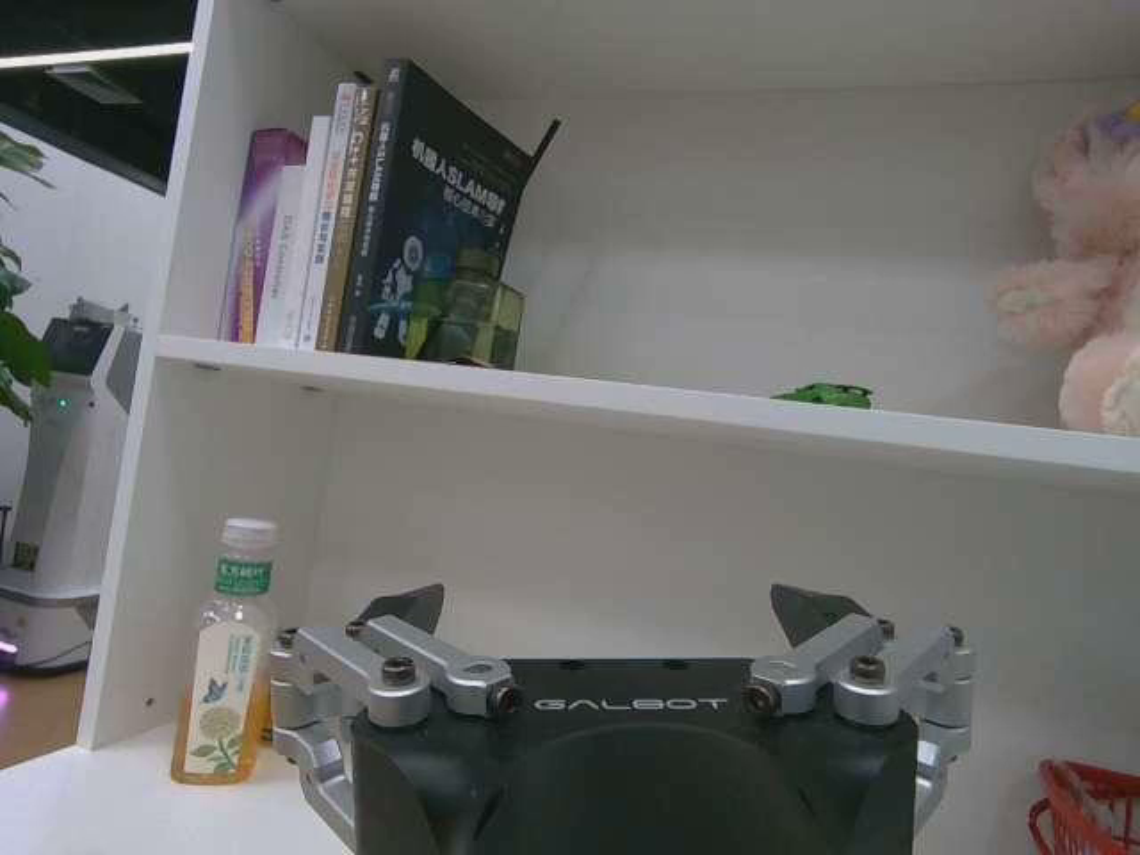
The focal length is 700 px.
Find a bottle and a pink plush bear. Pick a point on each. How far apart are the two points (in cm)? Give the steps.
Bottle: pixel (227, 699), depth ≈ 54.3 cm
Pink plush bear: pixel (1074, 301), depth ≈ 46.0 cm
Gap across the image ≈ 66.7 cm
Depth gap = 54.3 - 46.0 = 8.3 cm
Straight-line distance = sqrt(gap across the image^2 + depth gap^2) = sqrt(66.7^2 + 8.3^2) = 67.2 cm
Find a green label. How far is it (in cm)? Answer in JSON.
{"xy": [239, 578], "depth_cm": 55.7}
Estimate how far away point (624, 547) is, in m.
0.679
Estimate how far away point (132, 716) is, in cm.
60.2
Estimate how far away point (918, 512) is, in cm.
59.9
